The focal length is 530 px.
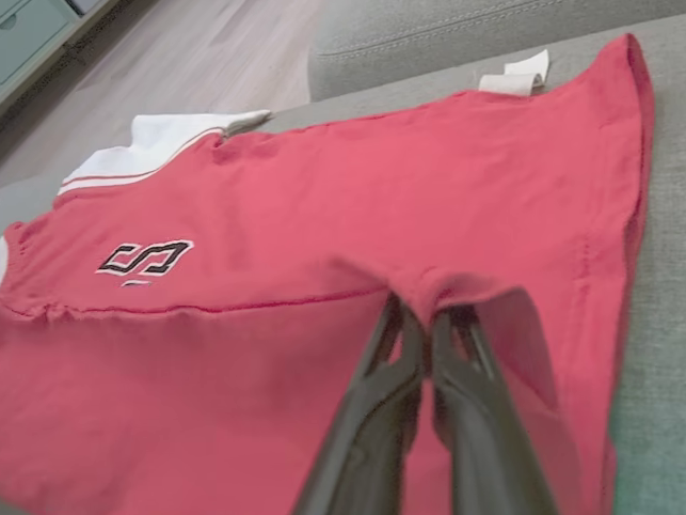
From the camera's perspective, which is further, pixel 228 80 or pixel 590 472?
pixel 228 80

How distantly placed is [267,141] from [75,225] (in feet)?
0.48

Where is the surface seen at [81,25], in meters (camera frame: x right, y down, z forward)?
(-1.025, -0.920, 2.221)

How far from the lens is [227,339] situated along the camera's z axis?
18.5 cm

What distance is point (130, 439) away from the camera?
0.20 metres

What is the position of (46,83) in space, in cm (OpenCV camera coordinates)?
(-124.9, -73.9, 240.9)

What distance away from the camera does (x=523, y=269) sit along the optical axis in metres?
0.17

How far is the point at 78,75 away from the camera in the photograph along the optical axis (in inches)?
92.03

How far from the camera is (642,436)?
127mm

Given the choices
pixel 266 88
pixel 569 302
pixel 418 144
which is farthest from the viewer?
pixel 266 88

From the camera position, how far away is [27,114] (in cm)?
229.6

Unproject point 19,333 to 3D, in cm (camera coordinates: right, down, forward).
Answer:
(-13.5, 3.2, 24.1)

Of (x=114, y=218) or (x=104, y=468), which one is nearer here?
(x=104, y=468)

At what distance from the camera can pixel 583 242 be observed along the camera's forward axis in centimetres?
16.4

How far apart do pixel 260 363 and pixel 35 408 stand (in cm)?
10.1

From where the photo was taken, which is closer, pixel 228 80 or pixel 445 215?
pixel 445 215

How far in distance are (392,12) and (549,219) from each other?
346mm

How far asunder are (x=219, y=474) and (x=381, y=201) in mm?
125

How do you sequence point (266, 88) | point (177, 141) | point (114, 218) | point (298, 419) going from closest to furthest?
point (298, 419), point (114, 218), point (177, 141), point (266, 88)

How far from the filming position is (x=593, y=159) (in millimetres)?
188

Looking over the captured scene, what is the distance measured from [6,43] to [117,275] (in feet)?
7.06

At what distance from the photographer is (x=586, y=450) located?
125 mm

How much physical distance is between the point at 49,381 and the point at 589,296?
20.5cm
